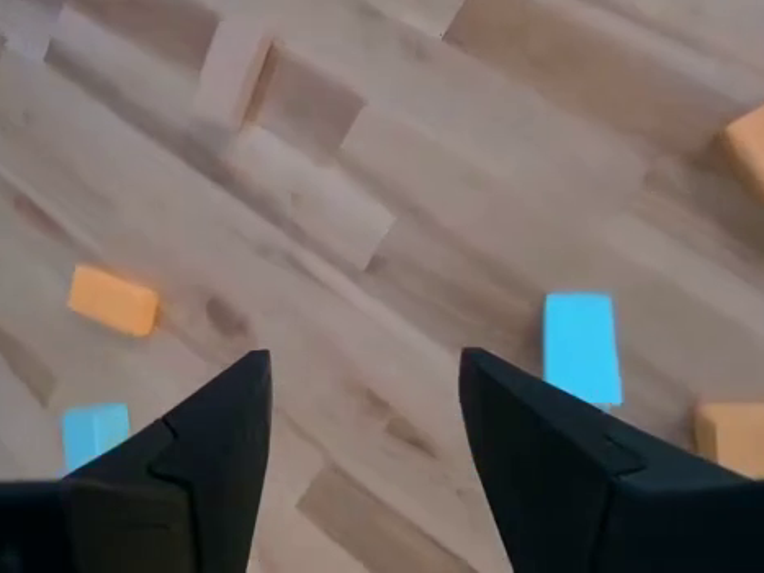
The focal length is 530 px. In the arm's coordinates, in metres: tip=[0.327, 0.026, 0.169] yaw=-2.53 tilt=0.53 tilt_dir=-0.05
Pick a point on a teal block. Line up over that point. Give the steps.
Teal block: at (579, 347)
Where the gripper would land: (489, 302)
Offset right in the image ≈ 0.042 m
Offset up in the image ≈ -0.016 m
Image right, in the arm's axes = (cos(yaw), sin(yaw)) = (cos(-2.53), sin(-2.53)) = (-0.819, -0.574)
Image up, in the arm's axes = (-sin(yaw), cos(yaw)) = (0.574, -0.819)
Move = offset right × image right + offset up × image up = 0.042 × (-0.819, -0.574) + (-0.016) × (0.574, -0.819) = (-0.044, -0.011) m
Goal = tip + move = (0.327, 0.026) + (-0.044, -0.011) = (0.283, 0.015) m
Distance to move = √((-0.044)² + (-0.011)²) = 0.045 m
Lined up before moving (within 0.02 m)? 0.045 ≥ 0.02, so no
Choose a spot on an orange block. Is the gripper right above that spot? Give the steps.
Orange block: at (753, 434)
Where the gripper would land: (489, 302)
Offset right in the image ≈ 0.104 m
Offset up in the image ≈ -0.046 m
Image right, in the arm's axes = (cos(yaw), sin(yaw)) = (cos(-2.53), sin(-2.53)) = (-0.819, -0.574)
Image up, in the arm's axes = (-sin(yaw), cos(yaw)) = (0.574, -0.819)
Move = offset right × image right + offset up × image up = 0.104 × (-0.819, -0.574) + (-0.046) × (0.574, -0.819) = (-0.112, -0.022) m
Goal = tip + move = (0.327, 0.026) + (-0.112, -0.022) = (0.215, 0.004) m
Distance to move = √((-0.112)² + (-0.022)²) = 0.114 m
Lined up (within 0.02 m)? 0.114 ≥ 0.02, so no
